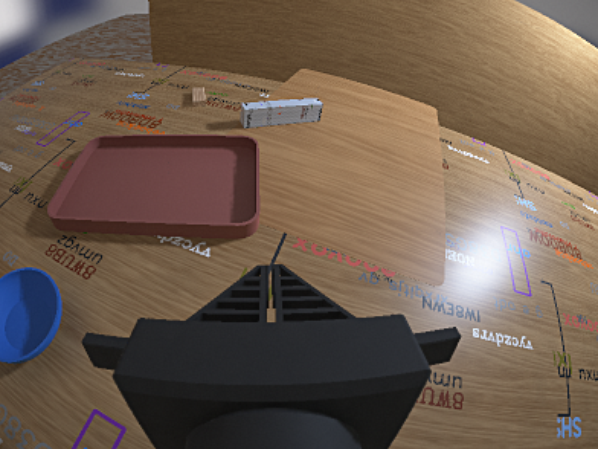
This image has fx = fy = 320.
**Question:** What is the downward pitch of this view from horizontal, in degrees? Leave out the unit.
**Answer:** 46

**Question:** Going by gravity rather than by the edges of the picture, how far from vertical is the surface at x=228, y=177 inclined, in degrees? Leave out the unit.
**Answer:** 90

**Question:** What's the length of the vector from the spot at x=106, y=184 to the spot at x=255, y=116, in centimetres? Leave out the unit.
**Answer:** 21.1

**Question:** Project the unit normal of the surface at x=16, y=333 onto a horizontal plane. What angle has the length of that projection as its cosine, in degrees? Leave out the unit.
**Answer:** 90

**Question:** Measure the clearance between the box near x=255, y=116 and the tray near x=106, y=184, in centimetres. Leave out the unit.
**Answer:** 4.6

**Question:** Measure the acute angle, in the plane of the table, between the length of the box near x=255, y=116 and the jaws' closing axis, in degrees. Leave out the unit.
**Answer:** 18

